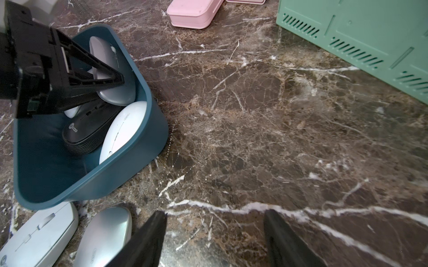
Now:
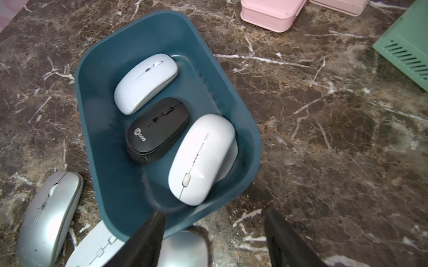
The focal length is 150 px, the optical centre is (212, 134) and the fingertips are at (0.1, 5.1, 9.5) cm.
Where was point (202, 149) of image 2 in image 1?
[122, 127]
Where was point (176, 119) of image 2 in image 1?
[107, 112]
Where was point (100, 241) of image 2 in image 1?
[30, 229]
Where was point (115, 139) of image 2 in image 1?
[57, 143]
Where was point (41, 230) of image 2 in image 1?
out of view
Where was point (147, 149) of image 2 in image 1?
[79, 139]
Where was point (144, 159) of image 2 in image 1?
[79, 149]
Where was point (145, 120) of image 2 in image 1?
[79, 116]
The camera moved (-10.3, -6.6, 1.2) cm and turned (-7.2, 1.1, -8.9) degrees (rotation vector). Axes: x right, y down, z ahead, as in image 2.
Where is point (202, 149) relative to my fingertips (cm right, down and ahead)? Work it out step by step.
Same point in image 1: (122, 127)
Lens distortion: small
Without the rotation = (122, 127) rotated by (7.2, -1.1, 8.9) degrees = (120, 93)
Shift in x = 120 − 202 = -82 px
Pixels from centre = 120 − 212 = -92 px
Depth = (focal length × move right − pixels from centre × move ahead) ÷ shift = (150 × (-10.3) − (-92) × 1.2) ÷ (-82) = (-1545 − (-110.4)) ÷ (-82) = -1434.6 ÷ (-82) = 17.5 cm
Right of the camera = (x − centre x) × depth ÷ focal length = (202 − 212) × 17.5 ÷ 150 = -1.2 cm
Down from the camera = (y − centre y) × depth ÷ focal length = (149 − 134) × 17.5 ÷ 150 = 1.8 cm
Offset = (right, down, depth) − fingertips = (-1.2, 1.8, 17.5) − (0.1, 5.1, 9.5) = (-1.3, -3.3, 8.0) cm
Is that point where the fingertips would close? no
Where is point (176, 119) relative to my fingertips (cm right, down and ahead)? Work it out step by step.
Same point in image 1: (107, 112)
Lens distortion: small
Without the rotation = (107, 112) rotated by (7.2, -1.1, 8.9) degrees = (105, 75)
Shift in x = 105 − 176 = -71 px
Pixels from centre = 105 − 212 = -107 px
Depth = (focal length × move right − pixels from centre × move ahead) ÷ shift = (150 × (-10.3) − (-107) × 1.2) ÷ (-71) = (-1545 − (-128.4)) ÷ (-71) = -1416.6 ÷ (-71) = 20.0 cm
Right of the camera ≈ -4.8 cm
Down from the camera ≈ -1.8 cm
Offset = (right, down, depth) − fingertips = (-4.8, -1.8, 20.0) − (0.1, 5.1, 9.5) = (-4.9, -6.9, 10.5) cm
Is that point where the fingertips would close? no
